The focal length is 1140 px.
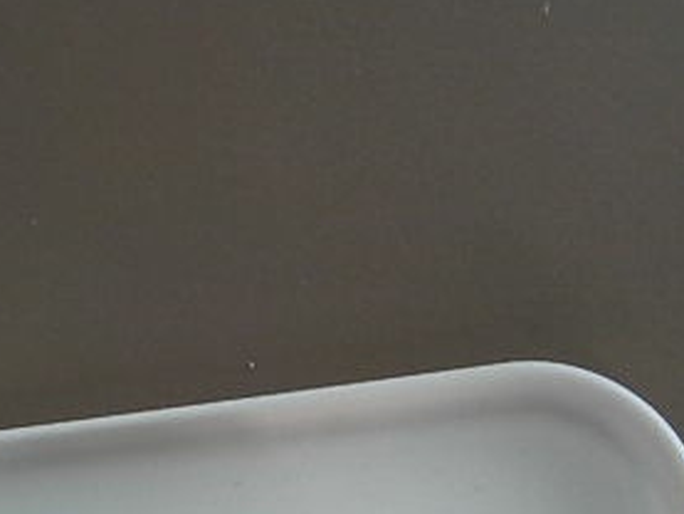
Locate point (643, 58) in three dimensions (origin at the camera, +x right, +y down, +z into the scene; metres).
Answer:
(0.063, -0.042, 0.255)

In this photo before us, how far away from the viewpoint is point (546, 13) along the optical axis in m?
0.259

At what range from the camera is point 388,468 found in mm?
257

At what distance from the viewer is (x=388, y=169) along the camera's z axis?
0.262 m

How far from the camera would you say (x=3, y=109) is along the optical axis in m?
0.278

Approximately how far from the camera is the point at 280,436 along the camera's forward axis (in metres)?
0.261

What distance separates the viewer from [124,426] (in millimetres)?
263

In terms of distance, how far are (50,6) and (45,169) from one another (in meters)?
0.040

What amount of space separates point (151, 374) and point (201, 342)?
15 mm

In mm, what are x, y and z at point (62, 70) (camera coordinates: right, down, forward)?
(-68, -46, 276)

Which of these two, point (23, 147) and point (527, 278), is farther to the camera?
point (23, 147)

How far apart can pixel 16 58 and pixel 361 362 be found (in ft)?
0.371

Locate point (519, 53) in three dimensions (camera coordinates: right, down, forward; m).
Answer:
(0.038, -0.044, 0.259)

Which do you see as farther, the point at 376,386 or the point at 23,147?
the point at 23,147

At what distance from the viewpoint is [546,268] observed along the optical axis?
256 millimetres

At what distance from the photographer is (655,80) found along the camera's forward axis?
25.5 centimetres

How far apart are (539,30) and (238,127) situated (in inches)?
2.74

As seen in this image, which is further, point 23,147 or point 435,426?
point 23,147

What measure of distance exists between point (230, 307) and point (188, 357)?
0.016 metres

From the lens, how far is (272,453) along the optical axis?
26.1 centimetres
